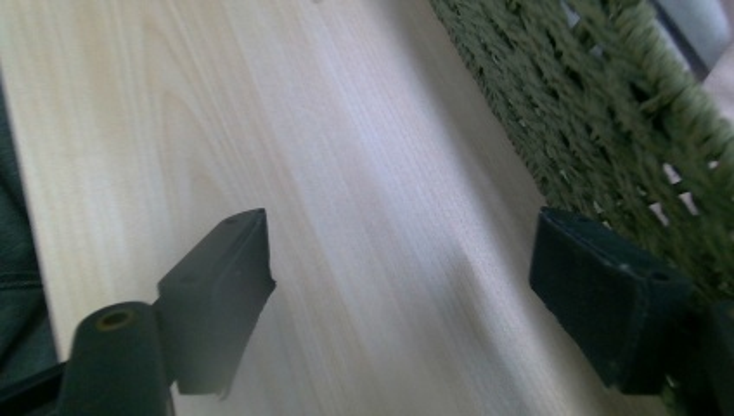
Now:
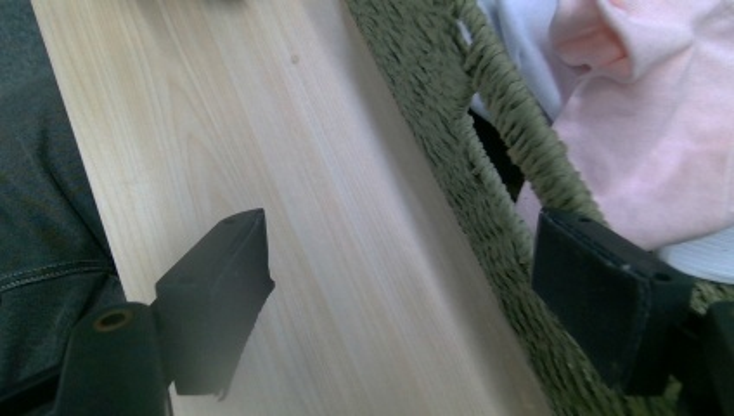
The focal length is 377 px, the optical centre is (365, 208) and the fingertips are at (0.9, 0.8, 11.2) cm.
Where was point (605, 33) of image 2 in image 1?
out of view
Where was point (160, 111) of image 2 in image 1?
[128, 61]
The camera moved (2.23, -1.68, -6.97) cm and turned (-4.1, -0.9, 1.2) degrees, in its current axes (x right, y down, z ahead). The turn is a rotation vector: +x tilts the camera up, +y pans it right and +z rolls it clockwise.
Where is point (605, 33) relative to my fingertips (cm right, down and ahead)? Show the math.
Same point in image 1: out of view, so can't triangulate
Estimated depth ≈ 15.7 cm
Right of the camera ≈ 10.1 cm
Down from the camera ≈ -7.4 cm
Offset = (right, down, depth) - fingertips = (10.1, -7.4, 15.7) - (0.9, 0.8, 11.2) = (9.2, -8.2, 4.5) cm
Between the fingers? no
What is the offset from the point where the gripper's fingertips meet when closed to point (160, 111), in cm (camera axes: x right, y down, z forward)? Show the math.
Same point in image 1: (128, 61)
Lens distortion: small
With the camera's turn undone = (128, 61) rotated by (4.1, 0.9, -1.2) degrees = (126, 36)
Parallax in y = 36 - 111 = -75 px
Pixels from centre = 36 - 208 = -172 px
Depth = (focal length * move down - pixels from centre * move ahead) / parallax = (377 * (-1.68) - (-172) * (-6.97)) / (-75) = (-633.36 - 1198.84) / (-75) = -1832.2 / (-75) = 24.4 cm
Right of the camera = (x - centre x) * depth / focal length = (160 - 365) * 24.4 / 377 = -13.3 cm
Down from the camera = (y - centre y) * depth / focal length = (111 - 208) * 24.4 / 377 = -6.3 cm
Offset = (right, down, depth) - fingertips = (-13.3, -6.3, 24.4) - (0.9, 0.8, 11.2) = (-14.2, -7.1, 13.2) cm
Between the fingers? no
